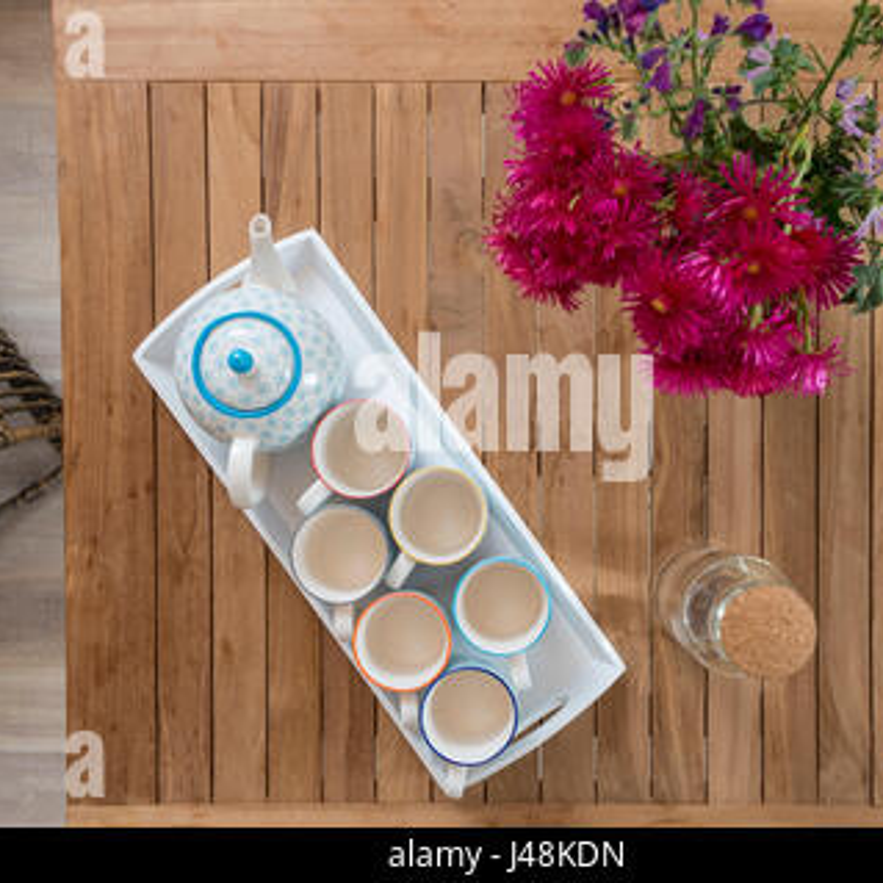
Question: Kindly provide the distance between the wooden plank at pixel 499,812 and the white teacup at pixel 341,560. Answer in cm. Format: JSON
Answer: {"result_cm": 26.4}

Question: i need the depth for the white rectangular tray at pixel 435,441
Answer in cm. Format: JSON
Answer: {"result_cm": 77.5}

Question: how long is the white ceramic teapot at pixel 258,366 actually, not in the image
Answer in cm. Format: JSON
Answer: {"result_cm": 20.4}

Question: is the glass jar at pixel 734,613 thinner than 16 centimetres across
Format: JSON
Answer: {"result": true}

